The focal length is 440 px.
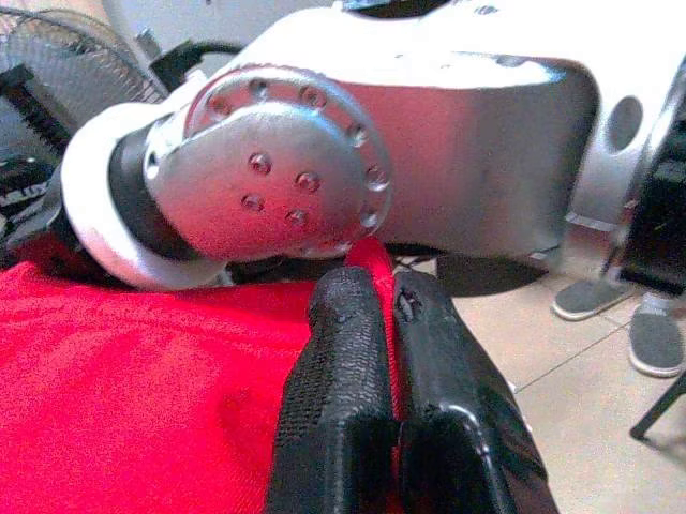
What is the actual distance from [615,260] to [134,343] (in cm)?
13.6

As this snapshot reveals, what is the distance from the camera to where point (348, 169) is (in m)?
0.100

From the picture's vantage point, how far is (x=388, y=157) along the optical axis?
3.88 inches

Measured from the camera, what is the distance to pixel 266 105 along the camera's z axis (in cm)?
9.7

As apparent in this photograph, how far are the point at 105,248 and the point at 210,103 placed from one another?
0.060m

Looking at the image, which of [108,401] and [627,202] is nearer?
[627,202]

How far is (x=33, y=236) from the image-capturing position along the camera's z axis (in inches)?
5.37

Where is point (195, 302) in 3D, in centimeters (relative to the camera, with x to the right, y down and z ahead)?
(-4.8, 1.4, 14.0)

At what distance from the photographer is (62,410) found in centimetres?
12.2

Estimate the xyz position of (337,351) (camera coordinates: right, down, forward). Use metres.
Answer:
(-0.001, 0.014, 0.065)

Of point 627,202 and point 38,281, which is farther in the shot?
point 38,281

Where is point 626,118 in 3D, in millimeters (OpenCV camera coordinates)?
(55, -28, 84)

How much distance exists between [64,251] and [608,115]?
0.151 metres

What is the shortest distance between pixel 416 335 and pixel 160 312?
3.93 inches

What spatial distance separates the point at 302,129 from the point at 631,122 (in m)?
0.067

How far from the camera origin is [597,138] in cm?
8.6

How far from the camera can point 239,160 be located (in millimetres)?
106

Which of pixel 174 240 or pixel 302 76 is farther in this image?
pixel 174 240

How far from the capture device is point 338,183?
0.102 metres

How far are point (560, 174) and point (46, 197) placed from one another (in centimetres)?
15.6

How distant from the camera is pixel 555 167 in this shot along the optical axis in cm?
9.3
